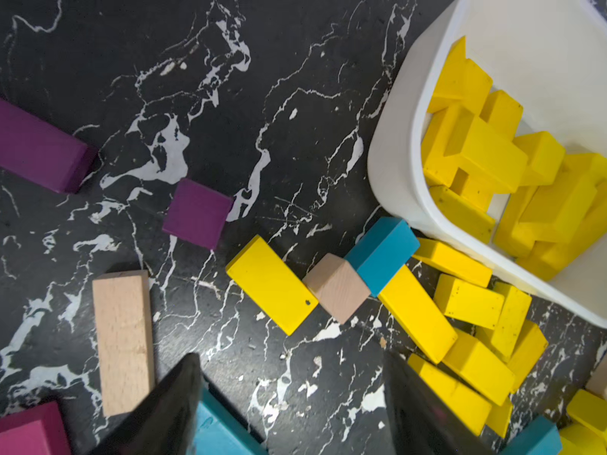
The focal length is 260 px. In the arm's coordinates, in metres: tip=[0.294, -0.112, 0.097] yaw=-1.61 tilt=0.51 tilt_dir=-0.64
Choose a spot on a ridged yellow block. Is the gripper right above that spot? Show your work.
Ridged yellow block: at (471, 304)
Where the gripper would land: (259, 300)
Error right in the picture ~ 0.176 m
Error up in the picture ~ -0.020 m
Picture right, in the arm's axes = (cos(yaw), sin(yaw)) = (cos(-1.61), sin(-1.61)) = (-0.039, -0.999)
Picture up, in the arm's axes = (-sin(yaw), cos(yaw)) = (0.999, -0.039)
Move = error right * picture right + error up * picture up = 0.176 * (-0.039, -0.999) + (-0.020) * (0.999, -0.039) = (-0.027, -0.175) m
New position = tip + move = (0.294, -0.112) + (-0.027, -0.175) = (0.267, -0.287) m
Distance to move = sqrt((-0.027)**2 + (-0.175)**2) = 0.177 m
Lined up (within 0.02 m)? 0.177 >= 0.02, so no
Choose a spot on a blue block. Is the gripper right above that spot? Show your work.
Blue block: at (378, 256)
Where the gripper would land: (259, 300)
Error right in the picture ~ 0.078 m
Error up in the picture ~ 0.024 m
Picture right, in the arm's axes = (cos(yaw), sin(yaw)) = (cos(-1.61), sin(-1.61)) = (-0.039, -0.999)
Picture up, in the arm's axes = (-sin(yaw), cos(yaw)) = (0.999, -0.039)
Move = error right * picture right + error up * picture up = 0.078 * (-0.039, -0.999) + 0.024 * (0.999, -0.039) = (0.021, -0.079) m
New position = tip + move = (0.294, -0.112) + (0.021, -0.079) = (0.315, -0.191) m
Distance to move = sqrt(0.021**2 + (-0.079)**2) = 0.082 m
Lined up (within 0.02 m)? 0.082 >= 0.02, so no
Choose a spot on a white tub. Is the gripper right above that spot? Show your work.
White tub: at (547, 48)
Where the gripper would land: (259, 300)
Error right in the picture ~ 0.201 m
Error up in the picture ~ 0.160 m
Picture right, in the arm's axes = (cos(yaw), sin(yaw)) = (cos(-1.61), sin(-1.61)) = (-0.039, -0.999)
Picture up, in the arm's axes = (-sin(yaw), cos(yaw)) = (0.999, -0.039)
Move = error right * picture right + error up * picture up = 0.201 * (-0.039, -0.999) + 0.160 * (0.999, -0.039) = (0.152, -0.207) m
New position = tip + move = (0.294, -0.112) + (0.152, -0.207) = (0.446, -0.319) m
Distance to move = sqrt(0.152**2 + (-0.207)**2) = 0.257 m
Lined up (within 0.02 m)? 0.257 >= 0.02, so no
